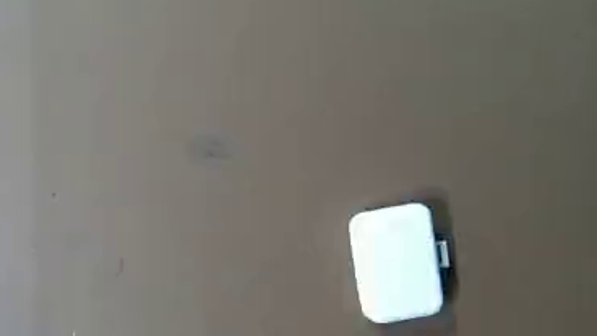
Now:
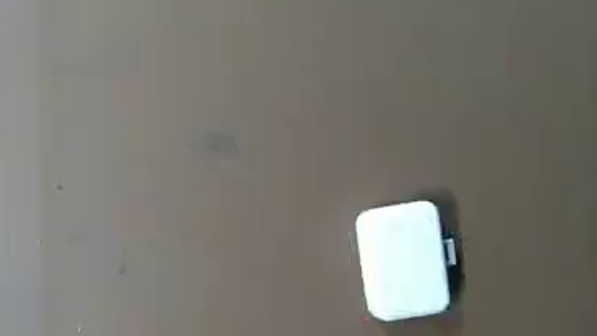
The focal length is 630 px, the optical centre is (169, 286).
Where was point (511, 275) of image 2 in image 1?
[505, 276]
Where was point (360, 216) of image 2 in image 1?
[354, 219]
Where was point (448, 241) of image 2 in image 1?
[441, 242]
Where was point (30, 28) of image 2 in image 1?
[22, 35]
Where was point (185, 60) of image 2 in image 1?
[177, 65]
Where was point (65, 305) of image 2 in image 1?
[60, 311]
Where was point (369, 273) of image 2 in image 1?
[362, 276]
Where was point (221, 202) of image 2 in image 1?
[214, 206]
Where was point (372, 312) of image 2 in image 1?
[366, 315]
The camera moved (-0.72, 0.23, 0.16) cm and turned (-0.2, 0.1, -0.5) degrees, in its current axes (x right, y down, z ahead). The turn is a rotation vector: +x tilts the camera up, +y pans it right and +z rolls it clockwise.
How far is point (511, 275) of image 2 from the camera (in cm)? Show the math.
Same point in image 1: (505, 276)
Lens distortion: small
With the camera's turn undone = (505, 276) rotated by (0.2, -0.1, 0.5) degrees = (504, 277)
Disparity in x = 504 - 511 = -7 px, too small to triangulate
Depth ~ 62.6 cm
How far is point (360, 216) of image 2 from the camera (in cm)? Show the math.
Same point in image 1: (354, 219)
Lens distortion: small
With the camera's turn undone = (354, 219) rotated by (0.2, -0.1, 0.5) degrees = (353, 218)
Disparity in x = 353 - 360 = -7 px, too small to triangulate
Depth ~ 60.9 cm
